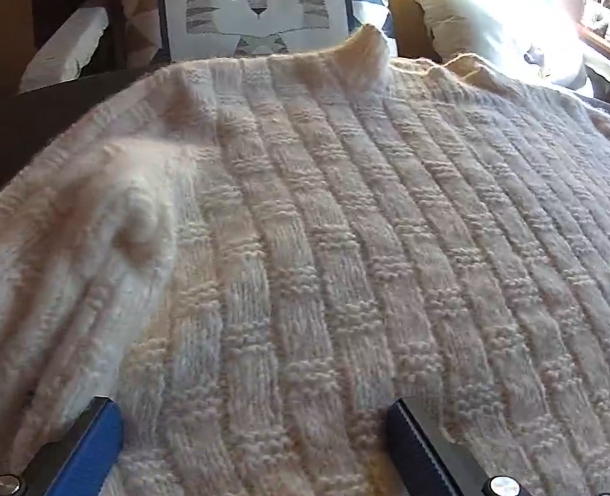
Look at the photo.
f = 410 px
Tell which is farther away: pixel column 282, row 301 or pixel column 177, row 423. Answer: Pixel column 282, row 301
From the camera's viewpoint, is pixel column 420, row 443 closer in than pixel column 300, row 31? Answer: Yes
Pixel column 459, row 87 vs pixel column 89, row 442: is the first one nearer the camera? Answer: No
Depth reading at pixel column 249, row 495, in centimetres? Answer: 9.5 centimeters
